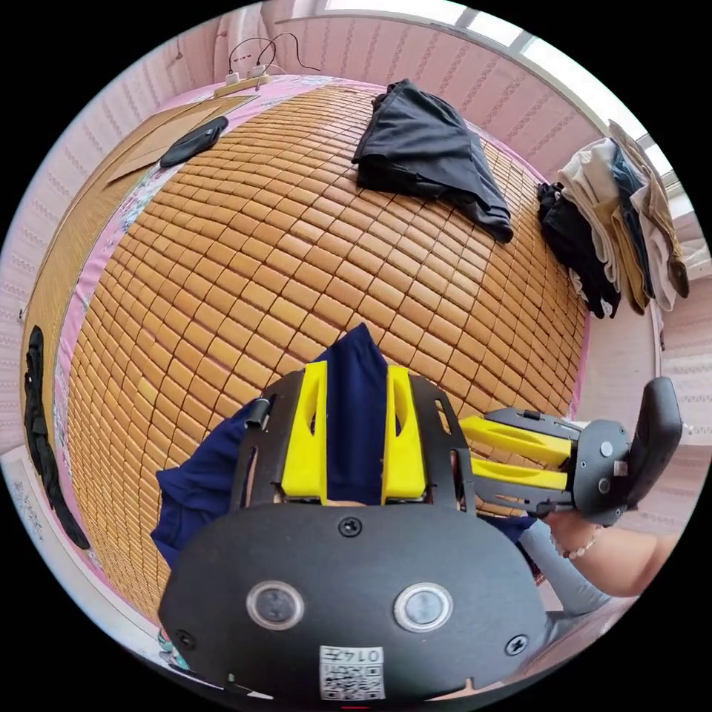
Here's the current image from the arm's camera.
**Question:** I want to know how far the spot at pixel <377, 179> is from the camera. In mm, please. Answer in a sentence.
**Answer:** Measured from the camera, the spot at pixel <377, 179> is 290 mm away.

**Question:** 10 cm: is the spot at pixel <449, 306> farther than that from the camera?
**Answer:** yes

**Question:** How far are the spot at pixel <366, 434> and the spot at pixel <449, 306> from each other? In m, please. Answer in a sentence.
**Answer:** A string stretched from the spot at pixel <366, 434> to the spot at pixel <449, 306> would measure 0.237 m.

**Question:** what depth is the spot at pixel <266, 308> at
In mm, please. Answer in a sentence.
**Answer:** Along the camera's viewing axis, the spot at pixel <266, 308> is 278 mm out.

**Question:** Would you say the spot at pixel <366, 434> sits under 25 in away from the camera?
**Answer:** yes

